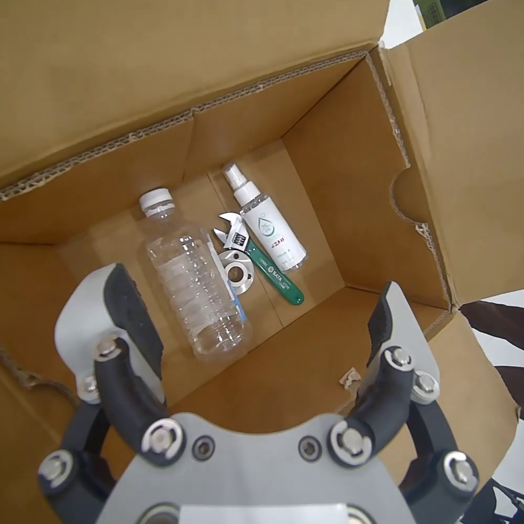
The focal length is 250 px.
Question: If you tore the picture into two strips with a vertical tear separating the white cap at (153, 197) from the white spray bottle at (265, 220), which strip would the white cap at (153, 197) be on, the left or right strip? Return JSON.
Answer: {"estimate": "left"}

Question: If the robot pushed the white cap at (153, 197) sideways toward the white spray bottle at (265, 220), would it push to the left or right, as seen by the camera? Return JSON.
Answer: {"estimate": "right"}

Question: Rotate the picture 90 degrees clockwise: which edge, top or bottom, is the box at (421, 172) now closer to? Return JSON.
Answer: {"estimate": "bottom"}

